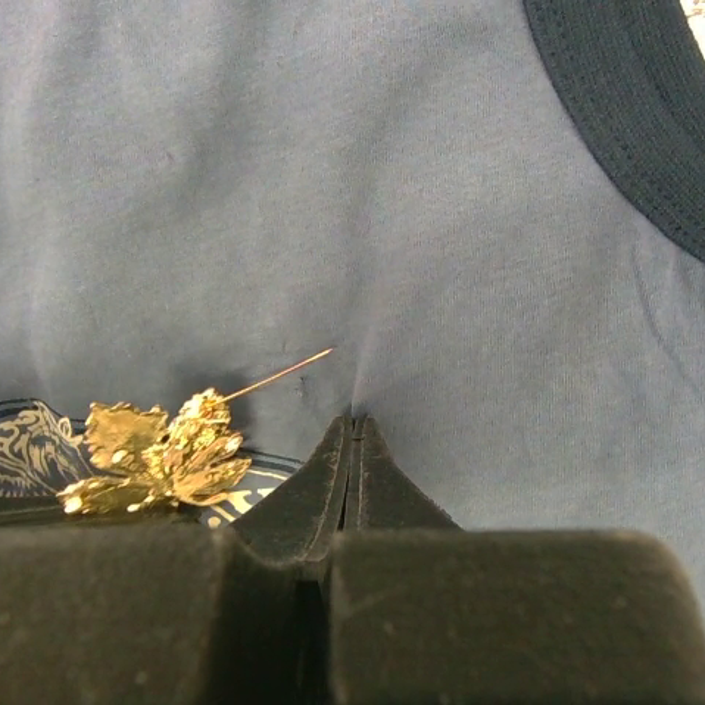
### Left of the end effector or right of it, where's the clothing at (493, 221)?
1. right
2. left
1

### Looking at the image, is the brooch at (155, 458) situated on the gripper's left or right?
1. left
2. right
1

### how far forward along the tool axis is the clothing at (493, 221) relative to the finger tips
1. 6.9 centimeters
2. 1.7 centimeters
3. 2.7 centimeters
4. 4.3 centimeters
3

